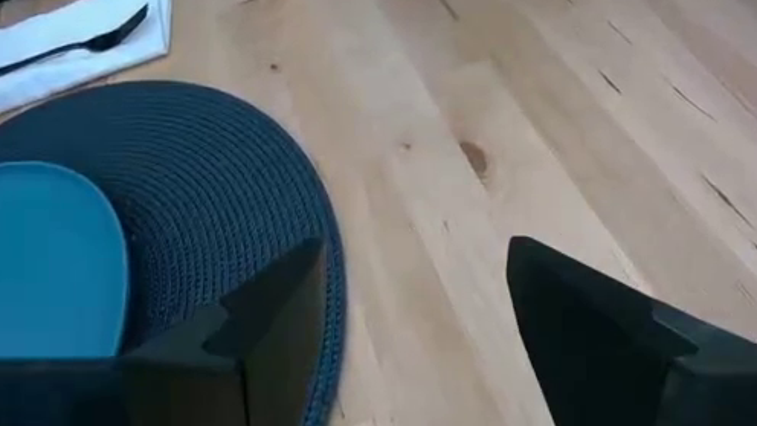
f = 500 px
In a selfie-style mirrored version of this photo, is the dark utensil at (110, 38) on the left side? Format: JSON
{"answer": "no"}
Which of the gripper's sides, left or right, faces the dark utensil at (110, 38) from the wrist camera's view? Format: JSON
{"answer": "left"}
